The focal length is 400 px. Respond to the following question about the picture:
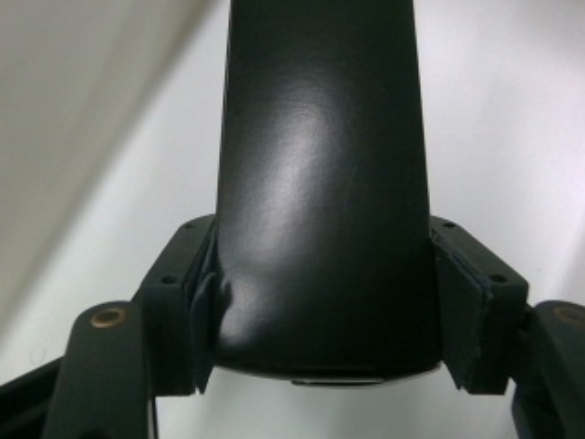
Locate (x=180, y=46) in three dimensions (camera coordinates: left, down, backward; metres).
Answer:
(0.048, -0.074, -0.167)

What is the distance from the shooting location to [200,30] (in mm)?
170

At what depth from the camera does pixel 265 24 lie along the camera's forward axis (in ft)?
0.322

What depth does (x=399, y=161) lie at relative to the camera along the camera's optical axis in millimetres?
91

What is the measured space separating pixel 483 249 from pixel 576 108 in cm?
12.3

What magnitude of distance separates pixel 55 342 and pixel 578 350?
6.33 inches

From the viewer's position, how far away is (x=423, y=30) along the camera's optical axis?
170 mm

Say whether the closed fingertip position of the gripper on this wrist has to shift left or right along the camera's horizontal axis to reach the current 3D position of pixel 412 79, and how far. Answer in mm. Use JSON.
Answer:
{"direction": "right", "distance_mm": 23}

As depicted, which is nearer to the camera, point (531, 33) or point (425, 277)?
point (425, 277)

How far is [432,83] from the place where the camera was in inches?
6.56

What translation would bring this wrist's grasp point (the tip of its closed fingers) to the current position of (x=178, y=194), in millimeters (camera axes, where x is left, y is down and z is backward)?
(51, -17, -44)

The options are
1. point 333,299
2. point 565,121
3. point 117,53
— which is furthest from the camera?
point 565,121

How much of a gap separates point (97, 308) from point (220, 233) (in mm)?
30

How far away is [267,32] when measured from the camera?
9.8 cm

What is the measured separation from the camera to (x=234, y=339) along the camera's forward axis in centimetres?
8.1

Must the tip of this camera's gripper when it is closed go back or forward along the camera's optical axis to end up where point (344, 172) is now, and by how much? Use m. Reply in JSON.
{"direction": "back", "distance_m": 0.025}

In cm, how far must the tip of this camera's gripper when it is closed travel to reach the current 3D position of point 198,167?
7.0

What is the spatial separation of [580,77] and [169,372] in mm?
191

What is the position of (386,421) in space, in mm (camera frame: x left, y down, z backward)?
(-34, 73, -145)

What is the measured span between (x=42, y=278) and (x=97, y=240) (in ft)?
0.083

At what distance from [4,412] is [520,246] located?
16.5cm

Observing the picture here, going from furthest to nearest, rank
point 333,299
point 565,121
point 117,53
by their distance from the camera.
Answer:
point 565,121 → point 117,53 → point 333,299

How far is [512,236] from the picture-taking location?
0.514 ft

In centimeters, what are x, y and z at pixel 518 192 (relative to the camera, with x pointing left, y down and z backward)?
(-8.9, -1.0, -16.0)

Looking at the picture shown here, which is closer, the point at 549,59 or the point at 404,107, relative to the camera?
the point at 404,107

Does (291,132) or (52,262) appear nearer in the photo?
(291,132)

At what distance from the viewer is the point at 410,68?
96 mm
